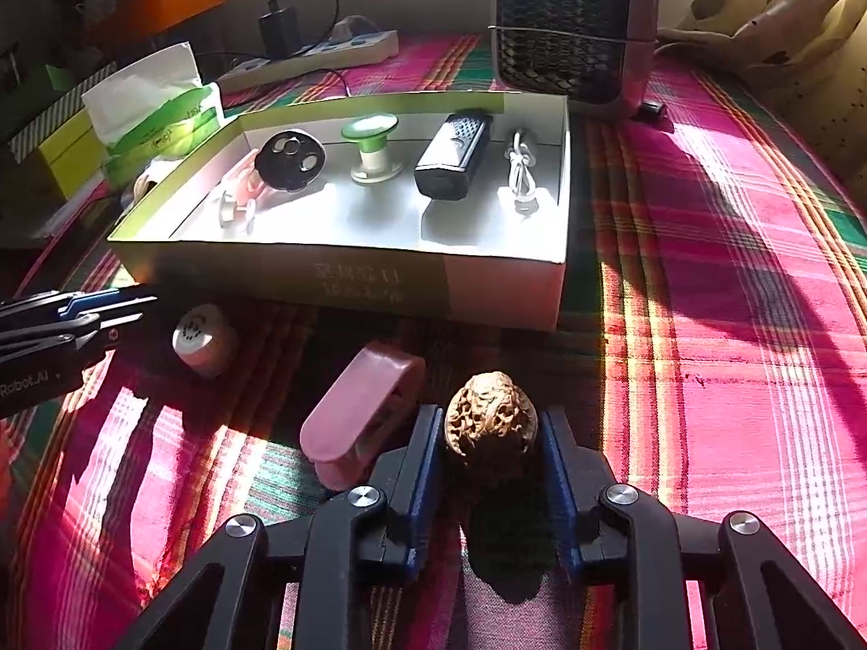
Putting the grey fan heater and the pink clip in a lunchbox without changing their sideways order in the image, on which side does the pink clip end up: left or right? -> Left
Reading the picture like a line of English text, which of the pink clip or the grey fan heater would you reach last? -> The grey fan heater
